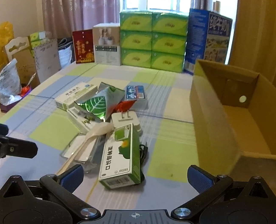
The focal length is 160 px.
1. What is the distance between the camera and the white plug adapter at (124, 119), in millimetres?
Maybe 336 millimetres.
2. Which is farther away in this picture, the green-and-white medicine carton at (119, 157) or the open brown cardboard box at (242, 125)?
I'd go with the open brown cardboard box.
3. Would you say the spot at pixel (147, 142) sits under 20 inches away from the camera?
Yes
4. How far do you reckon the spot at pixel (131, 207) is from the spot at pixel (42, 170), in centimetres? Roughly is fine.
approx 18 centimetres
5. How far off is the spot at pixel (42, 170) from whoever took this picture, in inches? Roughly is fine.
Depth: 10 inches.
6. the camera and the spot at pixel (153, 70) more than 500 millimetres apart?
Yes
